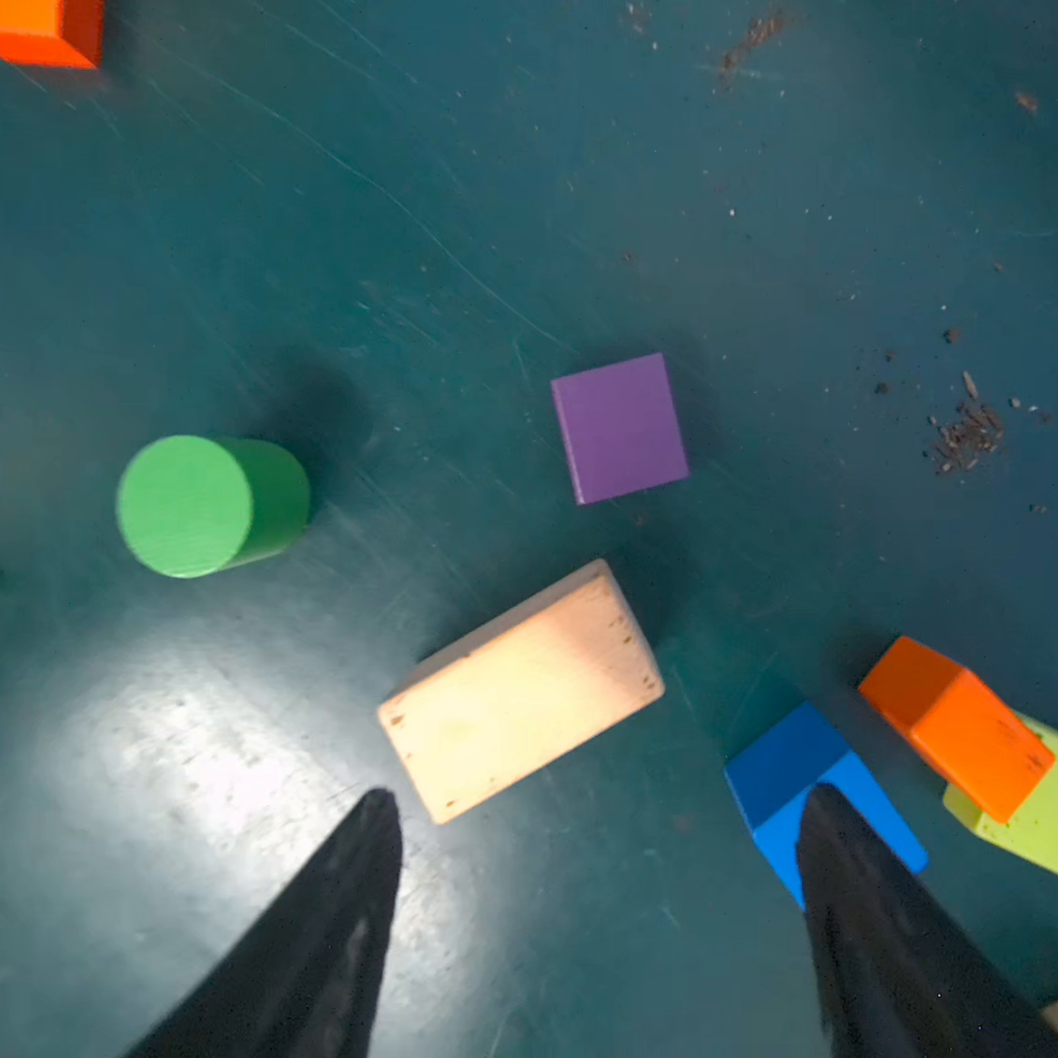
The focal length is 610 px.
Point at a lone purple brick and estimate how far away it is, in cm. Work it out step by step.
Pixel: (619, 428)
Edges: (563, 442), (677, 416)
Size in pixels = sqrt((677 - 563)^2 + (442 - 416)^2) = 117 px
Real size ≈ 2.8 cm
Depth = focal length * real size / size in pixels = 610 * 2.8 / 117 = 14.6 cm
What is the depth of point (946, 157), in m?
0.166
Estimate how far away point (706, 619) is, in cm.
16.4
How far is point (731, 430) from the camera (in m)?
0.165
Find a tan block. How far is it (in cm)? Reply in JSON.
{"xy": [519, 688], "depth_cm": 13.5}
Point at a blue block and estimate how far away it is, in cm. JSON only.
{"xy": [790, 770], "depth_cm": 14.9}
